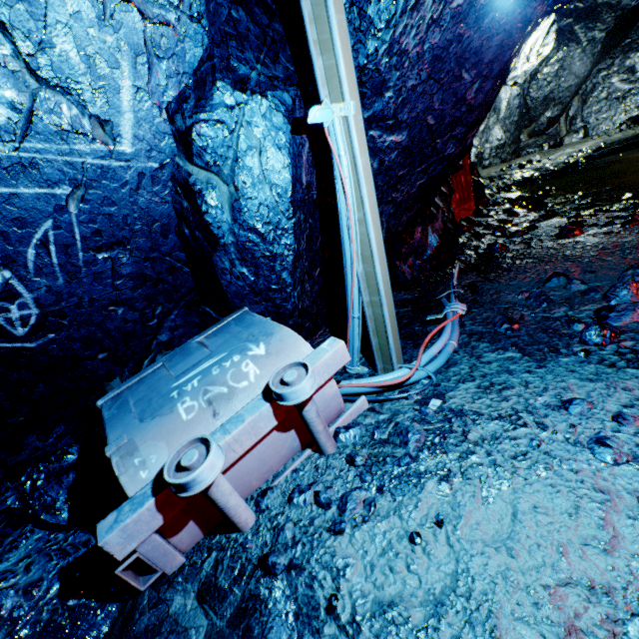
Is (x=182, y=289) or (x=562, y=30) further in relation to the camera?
(x=562, y=30)

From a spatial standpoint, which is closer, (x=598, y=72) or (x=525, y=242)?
(x=525, y=242)

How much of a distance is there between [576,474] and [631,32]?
18.3m

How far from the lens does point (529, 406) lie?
194 centimetres

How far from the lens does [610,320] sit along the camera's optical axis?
240cm

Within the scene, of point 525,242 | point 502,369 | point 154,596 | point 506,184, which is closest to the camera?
point 154,596

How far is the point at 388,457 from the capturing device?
1.94m

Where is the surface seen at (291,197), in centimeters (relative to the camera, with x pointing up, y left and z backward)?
(94, 22, -245)

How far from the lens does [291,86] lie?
225cm

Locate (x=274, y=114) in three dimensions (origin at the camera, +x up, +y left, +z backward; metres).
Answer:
(1.42, 0.31, -2.21)

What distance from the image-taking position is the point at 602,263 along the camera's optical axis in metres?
3.31

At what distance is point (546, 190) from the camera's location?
774 cm

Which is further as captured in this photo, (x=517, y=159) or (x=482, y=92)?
(x=517, y=159)

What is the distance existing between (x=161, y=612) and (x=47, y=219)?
7.61 ft

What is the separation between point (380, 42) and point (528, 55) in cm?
1121

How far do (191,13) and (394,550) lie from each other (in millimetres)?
3074

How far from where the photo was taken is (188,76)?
204 cm

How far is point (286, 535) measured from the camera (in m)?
1.68

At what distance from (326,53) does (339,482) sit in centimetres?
248

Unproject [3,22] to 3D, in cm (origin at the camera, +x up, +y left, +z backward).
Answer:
(136, 145, -146)

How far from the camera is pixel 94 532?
1.99 metres

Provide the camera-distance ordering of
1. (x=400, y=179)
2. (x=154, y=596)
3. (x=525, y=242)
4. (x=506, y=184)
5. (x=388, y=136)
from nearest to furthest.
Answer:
(x=154, y=596)
(x=388, y=136)
(x=400, y=179)
(x=525, y=242)
(x=506, y=184)

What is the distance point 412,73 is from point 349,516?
2.87m
